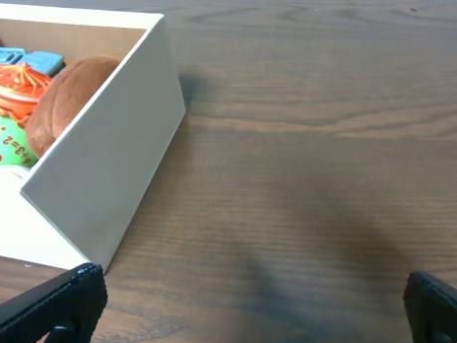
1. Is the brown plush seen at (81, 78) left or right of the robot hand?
left
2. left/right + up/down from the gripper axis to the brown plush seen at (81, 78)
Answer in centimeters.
12.3 left / 4.1 up
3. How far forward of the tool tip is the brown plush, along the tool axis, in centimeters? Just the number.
16.2
